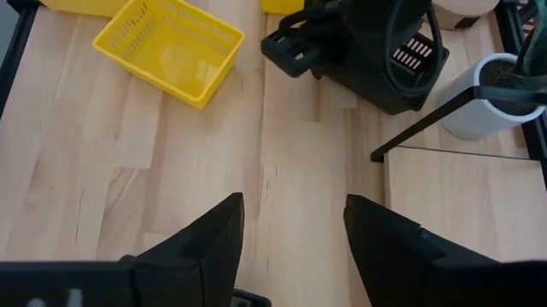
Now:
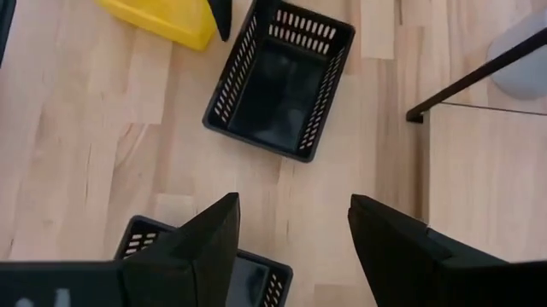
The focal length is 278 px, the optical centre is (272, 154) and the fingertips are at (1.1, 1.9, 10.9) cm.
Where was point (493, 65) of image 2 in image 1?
[440, 112]
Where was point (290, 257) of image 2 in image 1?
[270, 292]
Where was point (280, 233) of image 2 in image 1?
[261, 270]
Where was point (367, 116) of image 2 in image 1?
[336, 157]
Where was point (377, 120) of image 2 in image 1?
[345, 161]
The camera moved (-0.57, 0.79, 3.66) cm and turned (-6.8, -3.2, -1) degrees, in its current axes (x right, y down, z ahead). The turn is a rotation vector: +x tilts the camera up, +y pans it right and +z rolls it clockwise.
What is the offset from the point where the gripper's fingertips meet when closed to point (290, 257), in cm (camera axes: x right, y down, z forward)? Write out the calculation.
In image 1: (270, 292)
Lens distortion: small
Corrected for the turn = (270, 292) rotated by (6.8, 3.2, 1) degrees = (283, 253)
Disparity in x = 283 − 290 = -7 px, too small to triangulate
Depth by eye ≈ 29.8 cm
Right of the camera = (x − centre x) × depth / focal length = (290 − 272) × 29.8 / 278 = 1.9 cm
Down from the camera = (y − centre y) × depth / focal length = (257 − 154) × 29.8 / 278 = 11.0 cm
Offset = (right, down, depth) − fingertips = (1.9, 11.0, 29.8) − (1.1, 1.9, 10.9) = (0.8, 9.1, 18.9) cm
Is that point where the fingertips would close? no
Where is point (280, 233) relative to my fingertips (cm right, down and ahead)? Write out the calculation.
In image 1: (261, 270)
Lens distortion: small
Corrected for the turn = (261, 270) rotated by (6.8, 3.2, 1) degrees = (275, 233)
Disparity in x = 275 − 280 = -5 px, too small to triangulate
Depth by eye ≈ 30.2 cm
Right of the camera = (x − centre x) × depth / focal length = (280 − 272) × 30.2 / 278 = 0.9 cm
Down from the camera = (y − centre y) × depth / focal length = (233 − 154) × 30.2 / 278 = 8.6 cm
Offset = (right, down, depth) − fingertips = (0.9, 8.6, 30.2) − (1.1, 1.9, 10.9) = (-0.2, 6.7, 19.3) cm
Is that point where the fingertips would close? no
